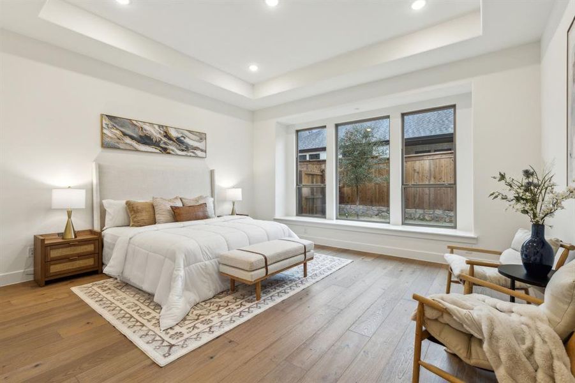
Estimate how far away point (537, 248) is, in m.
1.98
